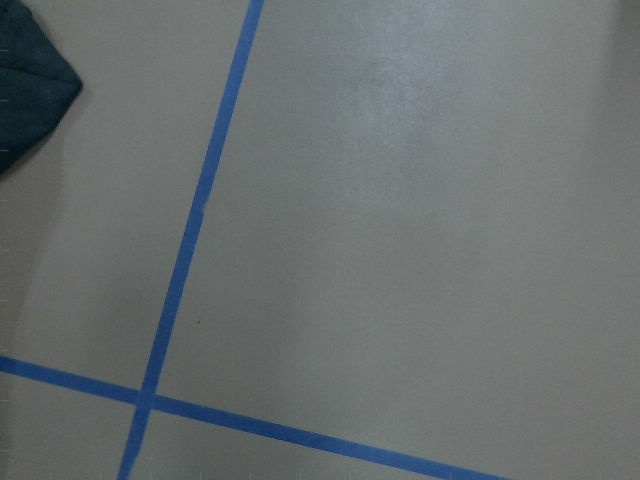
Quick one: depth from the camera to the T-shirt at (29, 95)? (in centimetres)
30.9 centimetres

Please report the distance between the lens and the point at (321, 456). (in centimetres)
30.4 centimetres

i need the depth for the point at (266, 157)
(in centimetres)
31.6 centimetres

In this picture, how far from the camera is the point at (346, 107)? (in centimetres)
32.0 centimetres

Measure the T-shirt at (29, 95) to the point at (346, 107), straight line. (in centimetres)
21.4 centimetres

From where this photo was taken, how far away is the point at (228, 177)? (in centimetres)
31.4 centimetres

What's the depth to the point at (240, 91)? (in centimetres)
31.9 centimetres

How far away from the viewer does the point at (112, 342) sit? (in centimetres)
30.5 centimetres

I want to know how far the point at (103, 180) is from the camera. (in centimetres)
31.2 centimetres

